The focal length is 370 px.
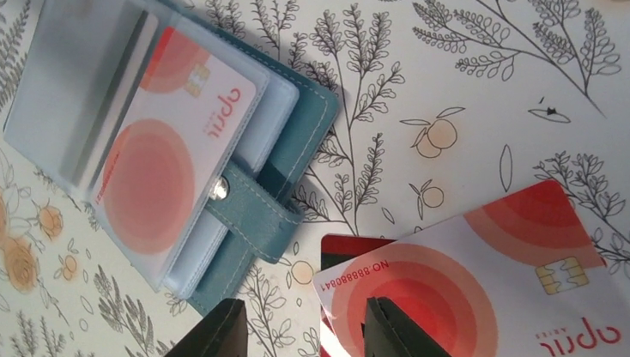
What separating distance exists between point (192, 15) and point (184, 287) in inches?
4.35

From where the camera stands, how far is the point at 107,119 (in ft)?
0.51

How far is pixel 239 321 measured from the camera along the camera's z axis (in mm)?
87

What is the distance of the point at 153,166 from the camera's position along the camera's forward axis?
0.14m

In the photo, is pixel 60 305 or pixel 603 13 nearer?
pixel 603 13

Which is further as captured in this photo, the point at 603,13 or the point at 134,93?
the point at 134,93

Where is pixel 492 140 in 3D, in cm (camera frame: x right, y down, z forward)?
(5.4, -1.2, 11.5)

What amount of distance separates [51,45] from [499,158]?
7.54 inches

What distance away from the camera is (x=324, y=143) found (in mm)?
134

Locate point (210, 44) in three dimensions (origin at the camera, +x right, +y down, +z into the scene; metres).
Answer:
(-0.038, -0.049, 0.134)

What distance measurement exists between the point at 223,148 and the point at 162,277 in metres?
0.06

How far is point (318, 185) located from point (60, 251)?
0.489 feet

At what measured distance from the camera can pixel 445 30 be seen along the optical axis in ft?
0.39

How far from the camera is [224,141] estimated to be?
0.421 ft

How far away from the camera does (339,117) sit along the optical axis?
0.13 metres

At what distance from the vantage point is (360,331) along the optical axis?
0.13 meters

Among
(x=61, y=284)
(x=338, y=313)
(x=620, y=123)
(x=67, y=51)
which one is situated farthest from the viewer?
(x=61, y=284)

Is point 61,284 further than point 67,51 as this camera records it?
Yes

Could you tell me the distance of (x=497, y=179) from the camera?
0.376ft

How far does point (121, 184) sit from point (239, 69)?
0.07 m

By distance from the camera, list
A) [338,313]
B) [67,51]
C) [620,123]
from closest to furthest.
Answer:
1. [620,123]
2. [338,313]
3. [67,51]

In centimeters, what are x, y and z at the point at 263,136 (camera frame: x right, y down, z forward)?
(-1.8, -1.5, 12.9)

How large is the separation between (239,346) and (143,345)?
0.361 feet
